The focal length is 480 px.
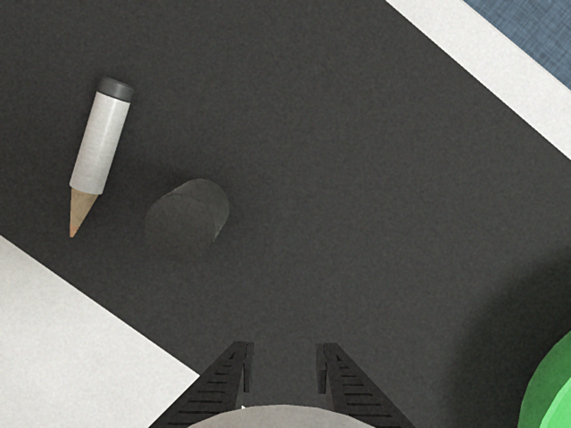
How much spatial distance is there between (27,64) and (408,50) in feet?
0.658

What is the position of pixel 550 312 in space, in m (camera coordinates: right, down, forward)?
(0.154, 0.057, 0.281)

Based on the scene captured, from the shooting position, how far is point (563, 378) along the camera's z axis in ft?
0.723

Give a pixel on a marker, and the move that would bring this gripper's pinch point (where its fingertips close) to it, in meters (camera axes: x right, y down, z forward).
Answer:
[98,146], offset (-0.095, -0.081, 0.085)

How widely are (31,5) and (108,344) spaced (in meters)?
0.190

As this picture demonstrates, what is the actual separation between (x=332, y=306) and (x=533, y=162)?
13.6 centimetres

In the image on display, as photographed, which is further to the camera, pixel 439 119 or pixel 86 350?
pixel 86 350

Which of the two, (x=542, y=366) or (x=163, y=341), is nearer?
(x=542, y=366)

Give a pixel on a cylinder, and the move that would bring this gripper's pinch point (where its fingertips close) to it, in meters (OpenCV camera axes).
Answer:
(186, 220), offset (-0.043, -0.044, 0.052)

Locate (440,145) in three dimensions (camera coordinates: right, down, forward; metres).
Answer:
(0.084, -0.037, 0.263)

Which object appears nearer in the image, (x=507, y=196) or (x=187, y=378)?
(x=507, y=196)

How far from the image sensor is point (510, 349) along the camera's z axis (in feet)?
0.937

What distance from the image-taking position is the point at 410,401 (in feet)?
0.958

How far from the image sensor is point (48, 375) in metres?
0.291

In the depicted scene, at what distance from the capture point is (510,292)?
0.279 m

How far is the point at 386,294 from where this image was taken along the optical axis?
11.00 inches

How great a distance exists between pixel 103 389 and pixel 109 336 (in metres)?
0.034

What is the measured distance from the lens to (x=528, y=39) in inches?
37.80

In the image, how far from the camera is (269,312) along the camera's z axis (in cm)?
28.1
